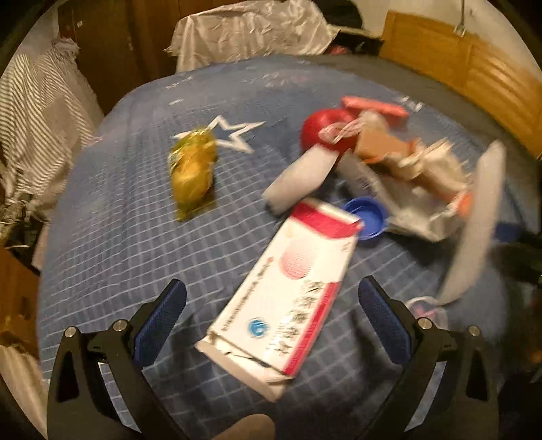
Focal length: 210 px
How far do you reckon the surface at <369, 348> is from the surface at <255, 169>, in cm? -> 17.8 centimetres
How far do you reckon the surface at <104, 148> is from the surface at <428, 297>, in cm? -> 49.8 centimetres
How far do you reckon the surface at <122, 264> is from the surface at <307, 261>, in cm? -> 14.4 centimetres
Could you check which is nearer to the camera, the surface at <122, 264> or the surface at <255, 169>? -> the surface at <122, 264>
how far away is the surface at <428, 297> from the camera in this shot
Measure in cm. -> 10.8 centimetres
